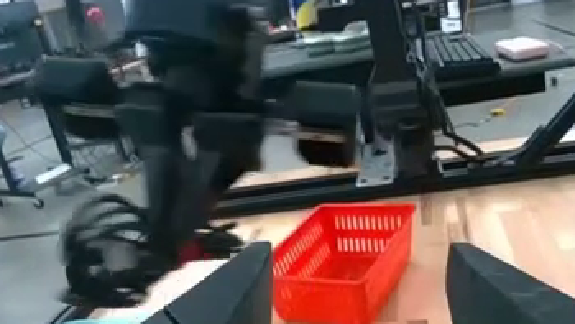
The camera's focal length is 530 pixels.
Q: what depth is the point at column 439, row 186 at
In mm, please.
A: Around 713 millimetres
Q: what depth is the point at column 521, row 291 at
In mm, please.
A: Around 79 millimetres
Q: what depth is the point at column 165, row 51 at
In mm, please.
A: Around 286 millimetres
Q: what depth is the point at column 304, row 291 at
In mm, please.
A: Around 471 millimetres
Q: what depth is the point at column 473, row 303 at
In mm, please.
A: Around 89 millimetres
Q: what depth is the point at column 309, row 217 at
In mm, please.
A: Around 587 millimetres
